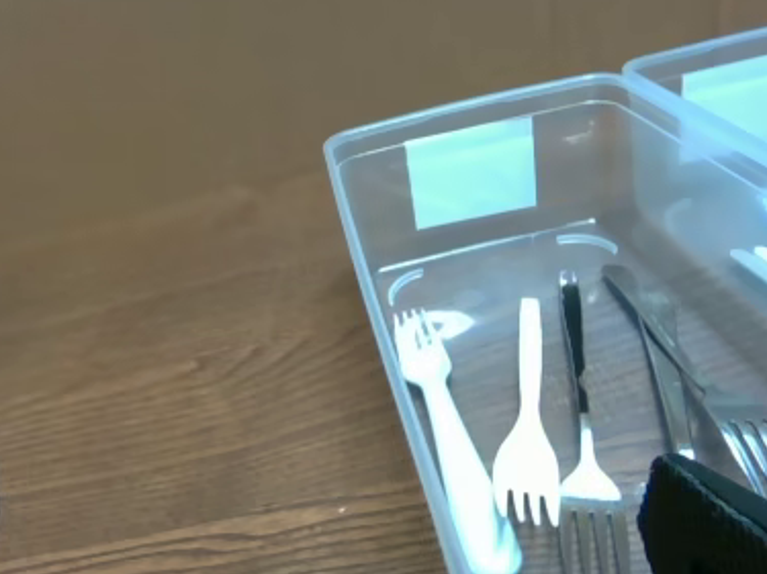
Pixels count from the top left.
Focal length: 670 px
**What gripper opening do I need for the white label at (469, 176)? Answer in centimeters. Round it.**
About 8 cm

